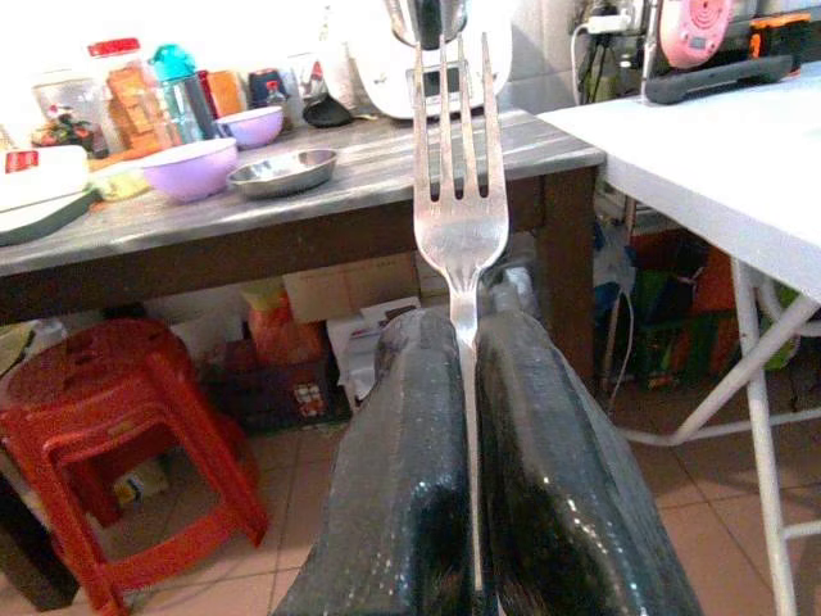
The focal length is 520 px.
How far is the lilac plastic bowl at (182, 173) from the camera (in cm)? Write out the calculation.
Physical size ≈ 12.2 cm
Opposite edges: (149, 182), (238, 160)
Apparent size = sqrt((238 - 149)^2 + (182 - 160)^2) = 92 px
Distance from the camera = focal length * physical size / apparent size = 520 * 12.2 / 92 = 69.0 cm
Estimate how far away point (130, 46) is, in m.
1.089
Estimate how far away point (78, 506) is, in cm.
89.2
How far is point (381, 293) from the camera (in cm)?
121.6
